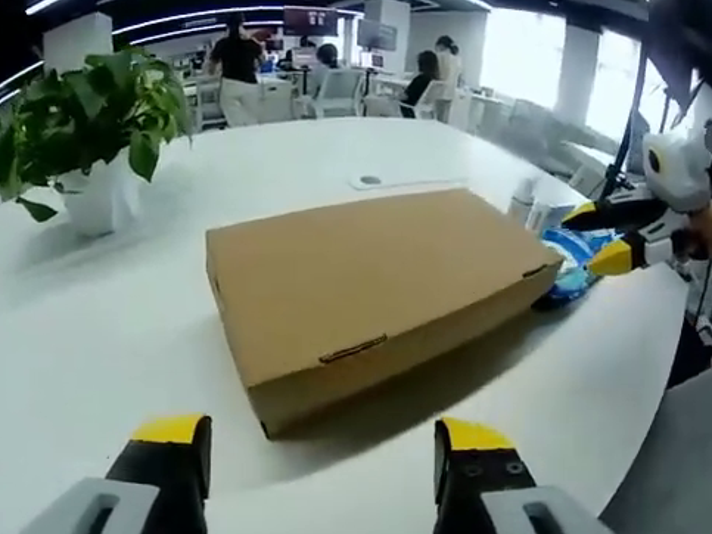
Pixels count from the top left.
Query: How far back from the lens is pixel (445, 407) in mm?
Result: approx. 233 mm
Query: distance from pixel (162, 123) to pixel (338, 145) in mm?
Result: approx. 456 mm
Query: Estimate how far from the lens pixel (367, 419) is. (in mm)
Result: approx. 221 mm
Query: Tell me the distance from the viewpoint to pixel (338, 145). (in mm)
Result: approx. 757 mm
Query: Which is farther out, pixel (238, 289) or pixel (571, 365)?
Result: pixel (571, 365)
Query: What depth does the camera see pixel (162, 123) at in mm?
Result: approx. 393 mm
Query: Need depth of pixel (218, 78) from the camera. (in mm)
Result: approx. 2124 mm
